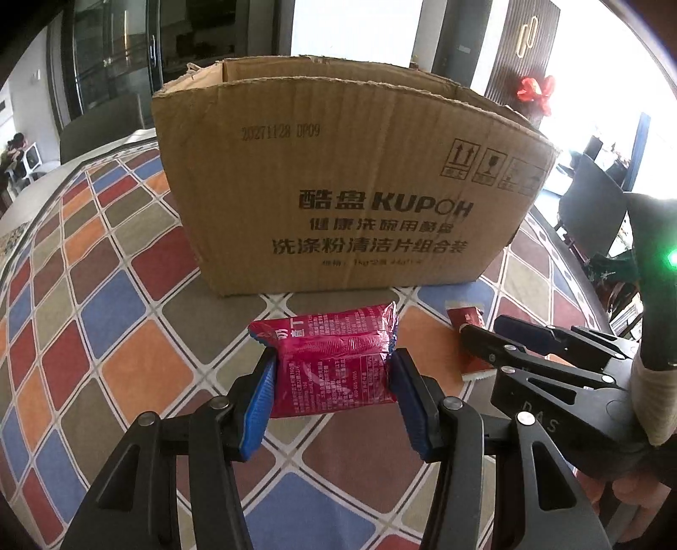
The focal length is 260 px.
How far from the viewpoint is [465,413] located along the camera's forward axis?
6.8 cm

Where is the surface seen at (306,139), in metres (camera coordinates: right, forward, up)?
(-0.012, 0.097, 0.063)

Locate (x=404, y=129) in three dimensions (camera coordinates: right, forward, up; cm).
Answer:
(3.0, 9.7, 7.0)

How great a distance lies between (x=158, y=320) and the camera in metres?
0.17

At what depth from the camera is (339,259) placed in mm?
168

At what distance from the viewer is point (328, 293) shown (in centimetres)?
20.2

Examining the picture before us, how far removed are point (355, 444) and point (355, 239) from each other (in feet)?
0.41

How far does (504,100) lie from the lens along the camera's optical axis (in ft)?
5.22

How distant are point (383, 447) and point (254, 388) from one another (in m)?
0.10

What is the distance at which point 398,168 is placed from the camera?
4.50 inches

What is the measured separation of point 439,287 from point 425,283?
0.02 metres

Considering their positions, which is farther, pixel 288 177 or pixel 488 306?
pixel 488 306

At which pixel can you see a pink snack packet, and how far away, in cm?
(334, 360), 10.9 cm

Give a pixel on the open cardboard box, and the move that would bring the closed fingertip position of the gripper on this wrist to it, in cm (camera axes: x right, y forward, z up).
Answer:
(339, 186), offset (0.2, -1.0, 8.4)

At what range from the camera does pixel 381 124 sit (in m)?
0.10

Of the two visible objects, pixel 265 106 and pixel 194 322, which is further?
pixel 194 322

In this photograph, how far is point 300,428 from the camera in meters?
0.14

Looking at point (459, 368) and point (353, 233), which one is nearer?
point (353, 233)

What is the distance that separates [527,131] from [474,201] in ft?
0.19
